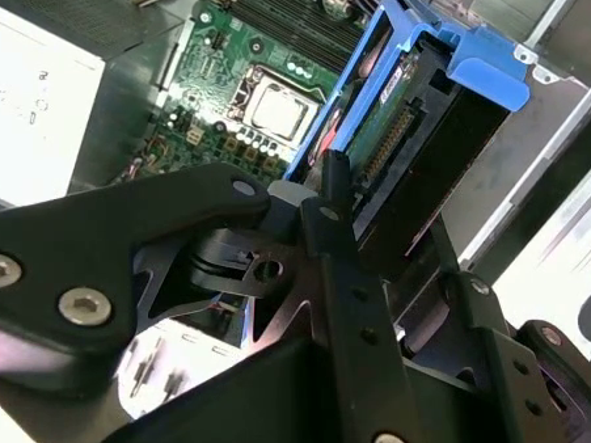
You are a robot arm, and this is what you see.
Query: farther from camera: point (269, 366) or point (177, 93)?
Result: Point (177, 93)
Query: Would you say point (71, 340) or point (261, 319) is farther from the camera?
Result: Point (261, 319)
Query: Which has the lower depth value, point (260, 330) or point (24, 308)?
Result: Point (24, 308)
